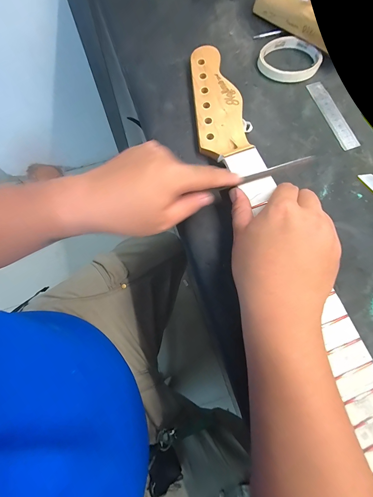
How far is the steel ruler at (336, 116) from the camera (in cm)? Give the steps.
Edges: (313, 82), (352, 149)
Actual size ≈ 11.2 cm
Size in the image = √((352 − 313)² + (149 − 82)²) = 78 px
Focal length ≈ 230 px
Depth = focal length × actual size / size in the image = 230 × 11.2 / 78 = 33.0 cm
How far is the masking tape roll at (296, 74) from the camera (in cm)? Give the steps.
Edges: (257, 59), (322, 59)
Actual size ≈ 10.1 cm
Size in the image = 322 − 257 = 65 px
Depth = focal length × actual size / size in the image = 230 × 10.1 / 65 = 35.7 cm
